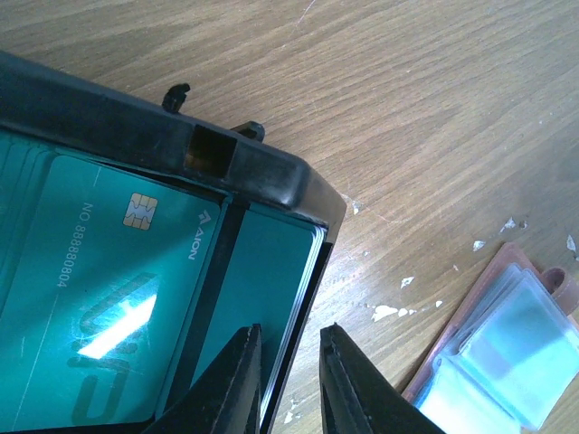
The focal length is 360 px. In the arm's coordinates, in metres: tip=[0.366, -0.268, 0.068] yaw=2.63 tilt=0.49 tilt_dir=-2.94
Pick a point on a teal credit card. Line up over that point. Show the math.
Teal credit card: at (103, 244)
Going straight down, the gripper lands at: (285, 340)
Gap right in the image ≈ -0.047 m
Gap up in the image ≈ 0.026 m
Image right, in the arm's axes = (cos(yaw), sin(yaw)) = (cos(2.63), sin(2.63)) = (-0.872, 0.490)
Image up, in the arm's axes = (-sin(yaw), cos(yaw)) = (-0.490, -0.872)
Move = gap right × image right + gap up × image up = -0.047 × (-0.872, 0.490) + 0.026 × (-0.490, -0.872) = (0.028, -0.046) m
Target = tip + move = (0.366, -0.268) + (0.028, -0.046) = (0.394, -0.314) m
Distance to move = √(0.028² + (-0.046)²) = 0.054 m
Lined up before moving (within 0.02 m)? 0.054 ≥ 0.02, so no
